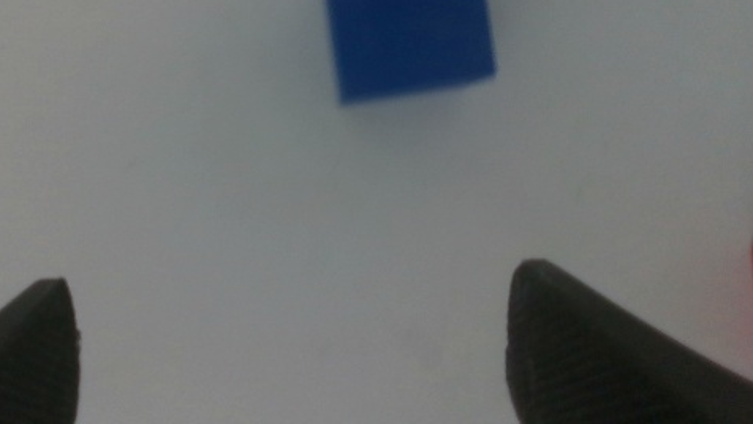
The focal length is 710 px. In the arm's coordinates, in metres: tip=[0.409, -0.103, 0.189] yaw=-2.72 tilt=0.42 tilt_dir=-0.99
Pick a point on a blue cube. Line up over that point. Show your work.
Blue cube: at (410, 11)
Going straight down, the gripper lands at: (322, 229)
Error right in the picture ≈ 0.032 m
Error up in the picture ≈ 0.071 m
Picture right, in the arm's axes = (cos(yaw), sin(yaw)) = (cos(-2.72), sin(-2.72)) = (-0.912, -0.409)
Picture up, in the arm's axes = (-sin(yaw), cos(yaw)) = (0.409, -0.912)
Move = error right × picture right + error up × picture up = 0.032 × (-0.912, -0.409) + 0.071 × (0.409, -0.912) = (0.000, -0.078) m
Goal = tip + move = (0.409, -0.103) + (0.000, -0.078) = (0.409, -0.181) m
Length of the move = √(0.000² + (-0.078)²) = 0.078 m
Already lined up (within 0.02 m)? 0.078 ≥ 0.02, so no
